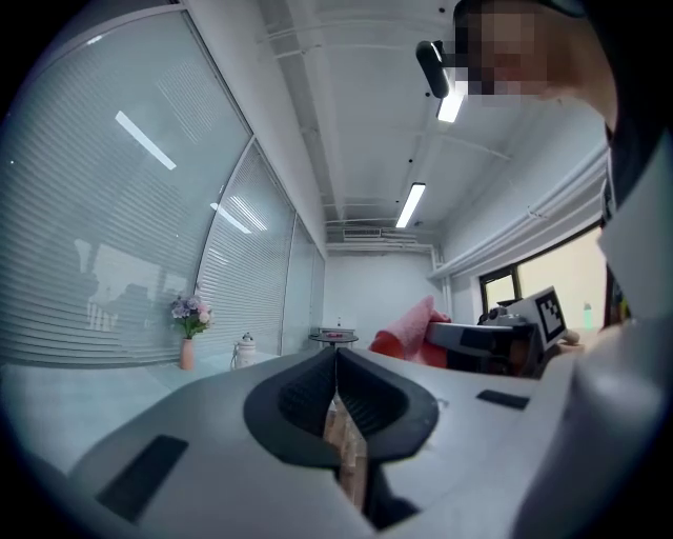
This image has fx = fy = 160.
### Who's farther from the camera here, point (305, 160) or point (265, 236)?
Options: point (305, 160) | point (265, 236)
point (305, 160)

### Between point (404, 159) and point (448, 311), which is nearer the lens?
Options: point (404, 159) | point (448, 311)
point (404, 159)

### What's the depth to point (252, 361)?
Options: 0.9 feet | 1.7 feet
1.7 feet

### 0.1 feet — is point (237, 393) closer than that to the camera?
Options: No | Yes
No

### Estimate how far point (305, 160) lies from point (448, 311) in the physical scene.
Options: 14.0 feet | 20.7 feet
14.0 feet

